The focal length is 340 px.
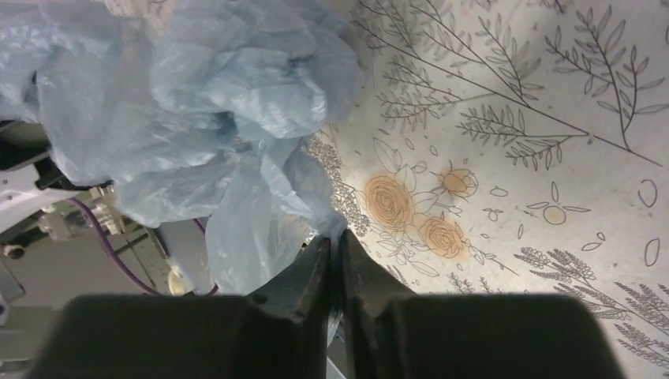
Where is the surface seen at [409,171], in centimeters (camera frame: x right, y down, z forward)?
(4.2, -1.3, 20.1)

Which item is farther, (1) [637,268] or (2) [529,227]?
(2) [529,227]

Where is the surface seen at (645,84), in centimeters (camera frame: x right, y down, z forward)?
(10.4, -3.7, 11.4)

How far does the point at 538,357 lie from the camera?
30mm

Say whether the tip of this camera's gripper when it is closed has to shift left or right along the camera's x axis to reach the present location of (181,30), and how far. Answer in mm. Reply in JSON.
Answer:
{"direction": "left", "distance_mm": 55}

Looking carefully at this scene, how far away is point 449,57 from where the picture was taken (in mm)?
158

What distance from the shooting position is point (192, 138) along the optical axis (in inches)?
5.68

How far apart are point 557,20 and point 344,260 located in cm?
11.7

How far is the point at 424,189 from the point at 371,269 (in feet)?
0.372

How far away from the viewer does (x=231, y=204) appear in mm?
145

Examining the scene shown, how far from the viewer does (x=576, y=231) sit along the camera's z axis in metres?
0.147

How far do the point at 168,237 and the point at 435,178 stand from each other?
740mm

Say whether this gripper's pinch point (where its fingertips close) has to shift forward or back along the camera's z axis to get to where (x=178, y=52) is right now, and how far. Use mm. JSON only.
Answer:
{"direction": "back", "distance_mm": 30}

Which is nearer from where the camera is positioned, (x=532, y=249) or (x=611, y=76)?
(x=611, y=76)

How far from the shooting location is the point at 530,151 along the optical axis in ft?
0.487

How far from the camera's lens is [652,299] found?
0.448 feet

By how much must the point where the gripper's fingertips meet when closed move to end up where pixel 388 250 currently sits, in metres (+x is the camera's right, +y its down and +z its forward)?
(0.037, 0.022, 0.092)

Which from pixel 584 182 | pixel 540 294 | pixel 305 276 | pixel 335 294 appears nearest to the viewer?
pixel 540 294

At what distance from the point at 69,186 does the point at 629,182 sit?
49.6cm

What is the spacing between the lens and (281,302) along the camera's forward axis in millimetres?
72

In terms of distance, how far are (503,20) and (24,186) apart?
0.483 m

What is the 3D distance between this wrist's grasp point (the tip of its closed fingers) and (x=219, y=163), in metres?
0.060

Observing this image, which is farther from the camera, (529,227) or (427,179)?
(427,179)

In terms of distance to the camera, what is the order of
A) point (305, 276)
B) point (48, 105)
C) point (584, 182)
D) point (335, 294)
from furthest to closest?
1. point (48, 105)
2. point (584, 182)
3. point (335, 294)
4. point (305, 276)

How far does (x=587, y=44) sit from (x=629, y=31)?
0.012 metres

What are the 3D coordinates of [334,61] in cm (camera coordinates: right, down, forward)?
(-0.1, -5.4, 13.8)

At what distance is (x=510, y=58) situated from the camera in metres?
0.140
